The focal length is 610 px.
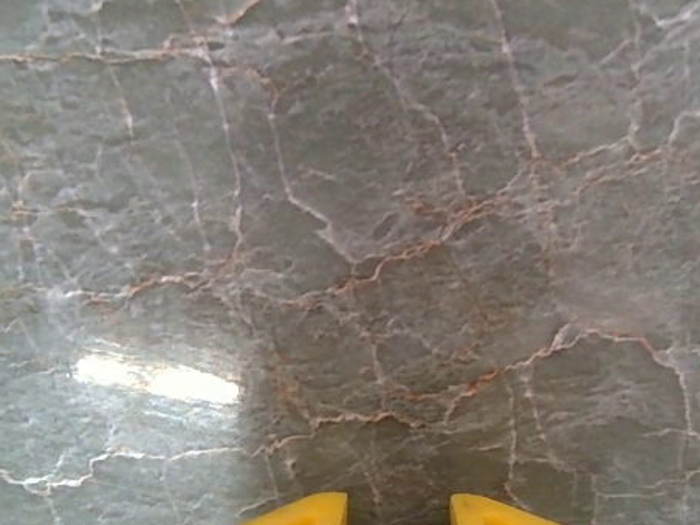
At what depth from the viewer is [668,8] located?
70 millimetres

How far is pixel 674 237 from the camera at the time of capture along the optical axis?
0.076 meters

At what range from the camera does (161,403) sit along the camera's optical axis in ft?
0.295

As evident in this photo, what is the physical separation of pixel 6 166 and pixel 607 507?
0.097 metres

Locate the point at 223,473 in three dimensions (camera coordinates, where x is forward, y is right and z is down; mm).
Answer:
(92, -19, 32)

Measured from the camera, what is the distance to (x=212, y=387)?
0.088 metres

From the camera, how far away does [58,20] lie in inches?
3.07

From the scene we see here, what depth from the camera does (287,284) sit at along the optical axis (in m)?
0.083

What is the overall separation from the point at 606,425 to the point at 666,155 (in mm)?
39

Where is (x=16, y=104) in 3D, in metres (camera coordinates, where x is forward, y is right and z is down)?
(0.081, -0.042, -0.020)

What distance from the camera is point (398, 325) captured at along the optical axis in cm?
8.3

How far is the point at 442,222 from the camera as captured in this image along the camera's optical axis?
7.9 cm

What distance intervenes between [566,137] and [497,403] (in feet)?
0.124

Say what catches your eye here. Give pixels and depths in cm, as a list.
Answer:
- grey veined stone-look table (364, 237): 8.1 cm

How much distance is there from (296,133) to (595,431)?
0.194 ft
